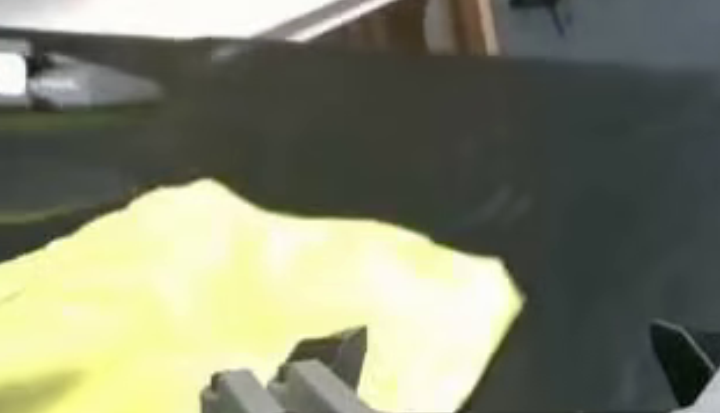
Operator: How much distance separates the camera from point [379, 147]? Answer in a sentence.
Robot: The camera sees point [379, 147] at a depth of 0.56 meters.
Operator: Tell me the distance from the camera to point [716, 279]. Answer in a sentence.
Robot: Point [716, 279] lies at roughly 0.34 meters from the camera.
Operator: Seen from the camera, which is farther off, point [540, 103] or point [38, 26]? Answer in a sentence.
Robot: Between point [38, 26] and point [540, 103], the one that lies farther from the camera is point [38, 26].
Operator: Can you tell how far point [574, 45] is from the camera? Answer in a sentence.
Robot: The picture puts point [574, 45] at a depth of 3.17 meters.
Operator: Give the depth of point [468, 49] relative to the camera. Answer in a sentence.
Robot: From the lens, point [468, 49] is about 1.35 meters away.
